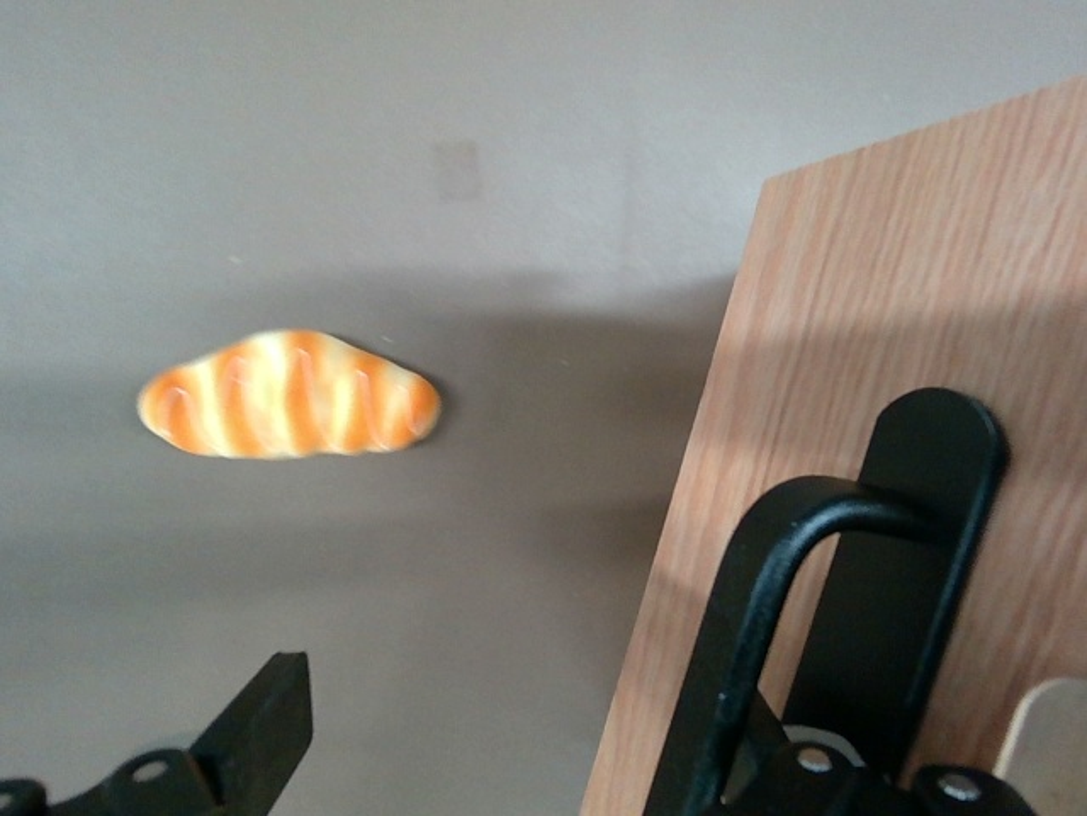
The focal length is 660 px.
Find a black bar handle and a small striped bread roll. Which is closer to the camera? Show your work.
Black bar handle: at (773, 595), depth: about 11.7 cm
Small striped bread roll: at (291, 395), depth: about 30.4 cm
Comparison: 11.7 < 30.4
Closer: black bar handle
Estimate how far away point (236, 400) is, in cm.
30.1
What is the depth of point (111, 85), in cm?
29.9
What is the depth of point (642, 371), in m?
0.383
